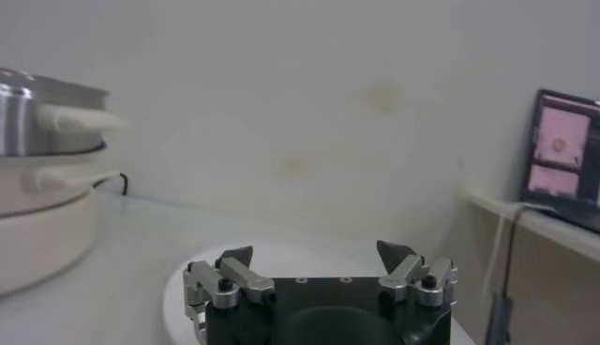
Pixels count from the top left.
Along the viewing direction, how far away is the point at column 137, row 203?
63.6 cm
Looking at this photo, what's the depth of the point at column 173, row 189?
67.5 cm
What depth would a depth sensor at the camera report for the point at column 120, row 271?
39.7 cm
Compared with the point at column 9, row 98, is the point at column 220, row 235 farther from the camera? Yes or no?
Yes
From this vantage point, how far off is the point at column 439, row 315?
14.0 cm
